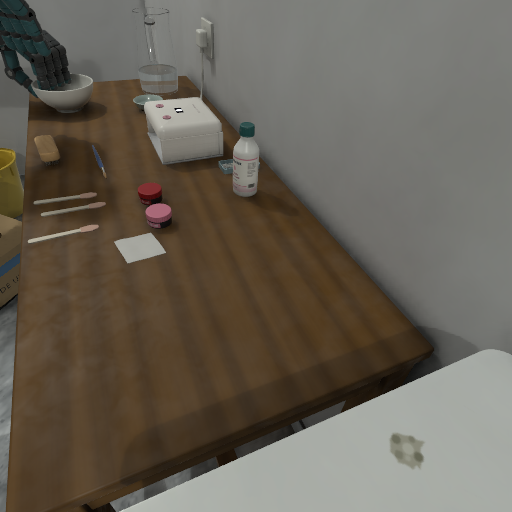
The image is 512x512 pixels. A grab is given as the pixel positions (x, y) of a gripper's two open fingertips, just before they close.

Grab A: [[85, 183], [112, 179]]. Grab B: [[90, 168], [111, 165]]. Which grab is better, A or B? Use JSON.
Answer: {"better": "B", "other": "off_balance"}

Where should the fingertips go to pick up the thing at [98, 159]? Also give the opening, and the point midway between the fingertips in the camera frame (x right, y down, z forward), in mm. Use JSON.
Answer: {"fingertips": [[91, 163], [107, 161]], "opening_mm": 33, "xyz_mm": [-336, -201, 784]}

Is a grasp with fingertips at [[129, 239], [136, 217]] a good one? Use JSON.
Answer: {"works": false, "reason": "misses"}

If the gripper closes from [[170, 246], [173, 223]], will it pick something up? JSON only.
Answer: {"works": false, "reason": "finger_hits_object"}

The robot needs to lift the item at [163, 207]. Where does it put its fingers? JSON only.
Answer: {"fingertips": [[140, 222], [178, 217]]}

